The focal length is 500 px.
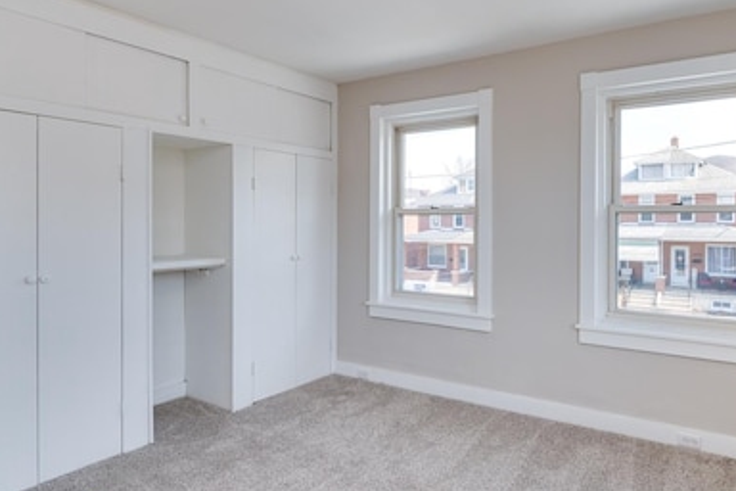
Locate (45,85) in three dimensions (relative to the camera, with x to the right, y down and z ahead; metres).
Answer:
(-1.60, -0.83, 2.80)

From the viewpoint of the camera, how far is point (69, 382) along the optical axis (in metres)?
2.98

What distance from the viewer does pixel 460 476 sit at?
2618 mm

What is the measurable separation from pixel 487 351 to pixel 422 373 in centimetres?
61

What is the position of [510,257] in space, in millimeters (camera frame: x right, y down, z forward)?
(1019, 82, 3356)

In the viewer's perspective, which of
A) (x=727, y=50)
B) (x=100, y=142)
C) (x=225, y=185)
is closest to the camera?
(x=727, y=50)

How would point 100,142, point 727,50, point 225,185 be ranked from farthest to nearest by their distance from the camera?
point 225,185 → point 100,142 → point 727,50

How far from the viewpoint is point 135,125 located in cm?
313

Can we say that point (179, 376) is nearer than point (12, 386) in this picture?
No

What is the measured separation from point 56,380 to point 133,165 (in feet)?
3.94

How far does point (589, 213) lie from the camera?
295 cm

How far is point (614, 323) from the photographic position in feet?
9.66

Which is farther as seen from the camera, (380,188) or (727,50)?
(380,188)

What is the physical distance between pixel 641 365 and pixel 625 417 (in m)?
0.34

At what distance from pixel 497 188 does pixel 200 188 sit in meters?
2.18

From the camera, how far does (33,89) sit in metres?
2.77

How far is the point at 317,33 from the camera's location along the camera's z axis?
3.16 meters

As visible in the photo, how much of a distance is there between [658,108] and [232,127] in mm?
2827

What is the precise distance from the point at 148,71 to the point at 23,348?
1.63m

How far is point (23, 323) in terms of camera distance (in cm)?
280

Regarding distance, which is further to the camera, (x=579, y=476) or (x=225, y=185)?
(x=225, y=185)

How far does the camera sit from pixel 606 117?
9.51 ft

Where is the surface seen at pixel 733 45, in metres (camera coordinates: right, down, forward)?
(2.02, -1.11, 2.38)
